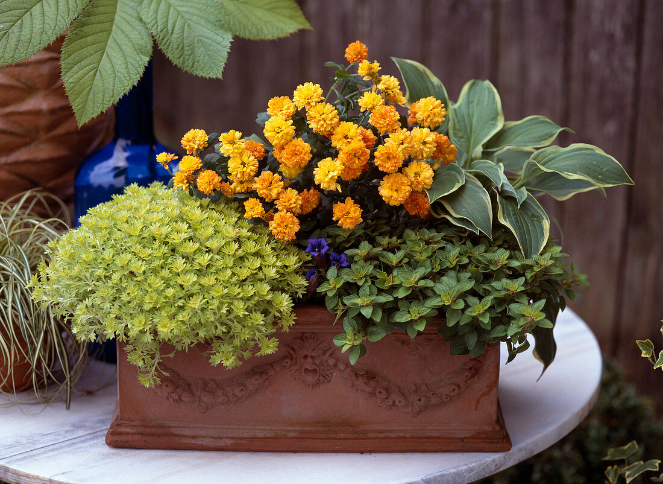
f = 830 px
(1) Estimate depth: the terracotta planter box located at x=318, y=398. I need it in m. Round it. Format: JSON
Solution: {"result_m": 0.86}
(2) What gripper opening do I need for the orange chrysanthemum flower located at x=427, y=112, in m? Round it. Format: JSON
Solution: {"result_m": 0.04}
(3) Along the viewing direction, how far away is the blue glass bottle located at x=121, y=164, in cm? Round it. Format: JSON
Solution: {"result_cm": 104}
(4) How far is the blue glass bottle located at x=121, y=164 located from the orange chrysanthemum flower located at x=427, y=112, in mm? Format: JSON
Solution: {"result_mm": 398}
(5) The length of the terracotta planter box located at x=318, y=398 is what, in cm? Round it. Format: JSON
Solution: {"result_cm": 39}
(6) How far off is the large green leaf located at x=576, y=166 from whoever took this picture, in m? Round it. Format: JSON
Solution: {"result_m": 0.91}
